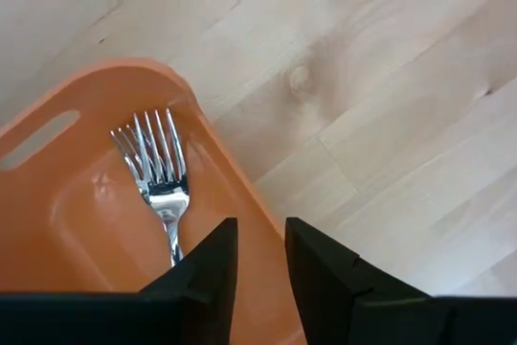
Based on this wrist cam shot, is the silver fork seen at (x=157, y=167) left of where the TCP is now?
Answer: yes
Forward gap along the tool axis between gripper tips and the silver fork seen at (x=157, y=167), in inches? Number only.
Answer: 3.4
